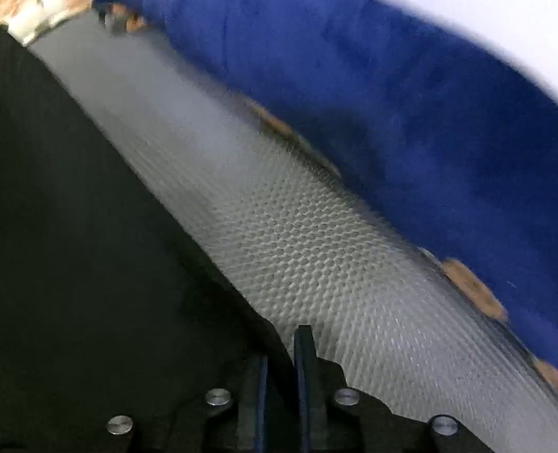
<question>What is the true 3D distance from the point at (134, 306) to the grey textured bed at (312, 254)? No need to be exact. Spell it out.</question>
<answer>four inches</answer>
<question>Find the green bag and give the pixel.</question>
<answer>no green bag in this image</answer>
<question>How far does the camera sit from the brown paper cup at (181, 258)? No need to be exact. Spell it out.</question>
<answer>no brown paper cup visible</answer>
